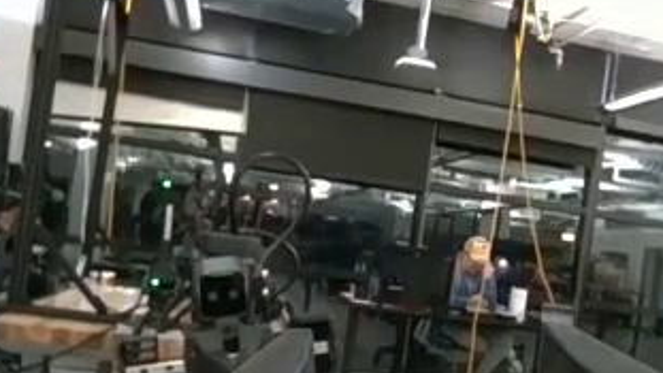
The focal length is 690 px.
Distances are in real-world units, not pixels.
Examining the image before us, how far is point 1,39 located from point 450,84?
9.127 ft

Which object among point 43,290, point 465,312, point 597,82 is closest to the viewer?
point 43,290

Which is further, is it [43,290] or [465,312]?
[465,312]

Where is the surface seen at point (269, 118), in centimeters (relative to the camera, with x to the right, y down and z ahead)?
(-40.7, -44.9, 476.0)

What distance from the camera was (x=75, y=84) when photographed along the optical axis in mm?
4279

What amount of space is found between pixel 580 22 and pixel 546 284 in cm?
175.8

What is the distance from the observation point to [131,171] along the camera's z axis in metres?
4.659

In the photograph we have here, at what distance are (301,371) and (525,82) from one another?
16.692ft

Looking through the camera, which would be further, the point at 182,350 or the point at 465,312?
the point at 465,312

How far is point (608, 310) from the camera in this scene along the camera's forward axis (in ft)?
15.589

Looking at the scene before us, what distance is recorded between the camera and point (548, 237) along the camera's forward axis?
15.725 feet

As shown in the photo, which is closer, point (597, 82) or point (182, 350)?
point (182, 350)

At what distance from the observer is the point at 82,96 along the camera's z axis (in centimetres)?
426.7

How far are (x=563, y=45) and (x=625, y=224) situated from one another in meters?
1.356

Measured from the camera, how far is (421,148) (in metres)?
4.810

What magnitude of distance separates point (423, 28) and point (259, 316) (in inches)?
169.22

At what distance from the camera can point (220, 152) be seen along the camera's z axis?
15.470 feet

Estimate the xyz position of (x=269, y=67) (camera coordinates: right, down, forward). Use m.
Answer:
(-0.409, -0.796, 4.812)

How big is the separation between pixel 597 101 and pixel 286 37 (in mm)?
2245

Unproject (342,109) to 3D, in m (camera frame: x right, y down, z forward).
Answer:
(0.078, -0.513, 4.795)

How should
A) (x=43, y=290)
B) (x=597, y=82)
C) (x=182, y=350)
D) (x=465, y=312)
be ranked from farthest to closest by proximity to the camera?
(x=597, y=82), (x=465, y=312), (x=43, y=290), (x=182, y=350)

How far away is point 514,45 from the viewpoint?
4.917 m

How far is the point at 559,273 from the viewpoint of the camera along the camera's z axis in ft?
15.612
